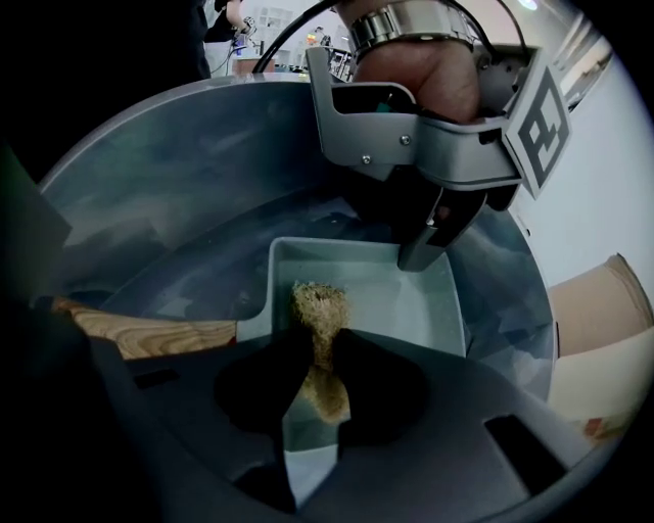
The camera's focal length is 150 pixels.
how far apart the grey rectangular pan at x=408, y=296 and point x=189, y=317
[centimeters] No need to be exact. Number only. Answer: 23
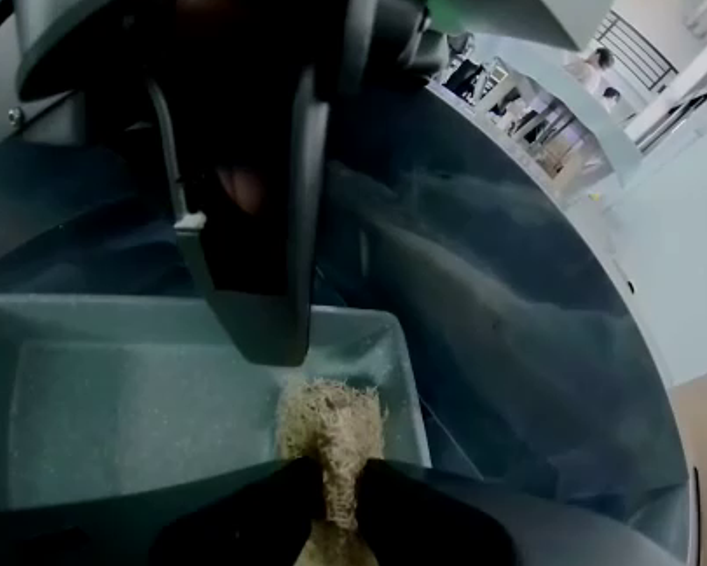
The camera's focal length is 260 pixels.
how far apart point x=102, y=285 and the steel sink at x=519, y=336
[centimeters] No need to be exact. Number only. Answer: 21
